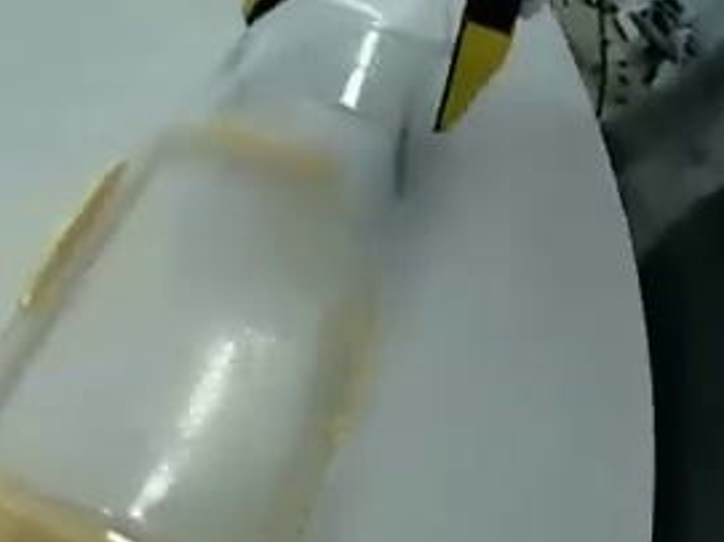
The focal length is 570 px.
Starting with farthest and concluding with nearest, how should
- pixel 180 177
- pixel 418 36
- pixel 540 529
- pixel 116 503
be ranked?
pixel 418 36 > pixel 180 177 > pixel 540 529 > pixel 116 503

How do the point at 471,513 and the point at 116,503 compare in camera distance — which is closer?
the point at 116,503

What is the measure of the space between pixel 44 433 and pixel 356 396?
10.8cm

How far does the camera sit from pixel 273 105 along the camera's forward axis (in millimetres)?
289

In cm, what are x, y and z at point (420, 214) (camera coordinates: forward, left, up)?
(27.7, -3.0, 2.7)

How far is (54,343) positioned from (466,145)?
0.261 meters

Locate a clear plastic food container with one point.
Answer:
(183,383)

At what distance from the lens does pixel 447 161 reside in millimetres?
318

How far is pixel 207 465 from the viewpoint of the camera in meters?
0.161

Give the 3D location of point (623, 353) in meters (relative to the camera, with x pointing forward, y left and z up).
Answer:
(0.284, -0.147, -0.039)

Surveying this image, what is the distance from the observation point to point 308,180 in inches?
10.17

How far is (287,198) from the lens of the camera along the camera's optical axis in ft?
0.803

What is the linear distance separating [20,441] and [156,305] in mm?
68

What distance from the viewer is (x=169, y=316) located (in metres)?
0.187

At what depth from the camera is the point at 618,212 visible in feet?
1.240

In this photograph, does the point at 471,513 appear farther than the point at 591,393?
No

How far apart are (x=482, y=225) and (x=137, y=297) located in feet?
0.594

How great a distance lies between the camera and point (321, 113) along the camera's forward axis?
30.0cm
